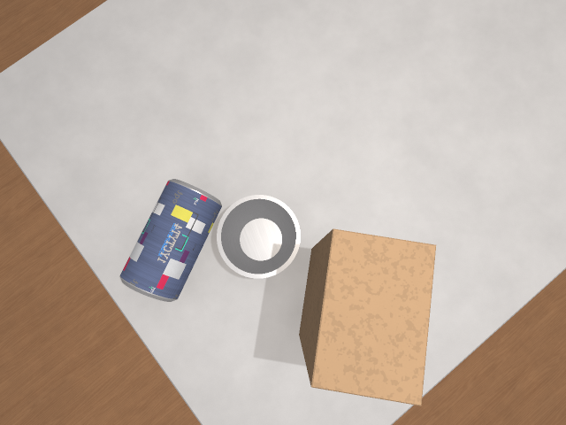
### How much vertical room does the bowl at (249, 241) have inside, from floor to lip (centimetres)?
4 cm

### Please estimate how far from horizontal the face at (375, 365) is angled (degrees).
0 deg

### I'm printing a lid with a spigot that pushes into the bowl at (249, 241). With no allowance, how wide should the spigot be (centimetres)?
8 cm

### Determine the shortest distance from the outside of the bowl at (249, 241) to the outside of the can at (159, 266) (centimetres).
1 cm

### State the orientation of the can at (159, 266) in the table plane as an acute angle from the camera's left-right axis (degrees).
66 deg

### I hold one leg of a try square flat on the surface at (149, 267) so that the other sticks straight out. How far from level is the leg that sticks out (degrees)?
89 deg

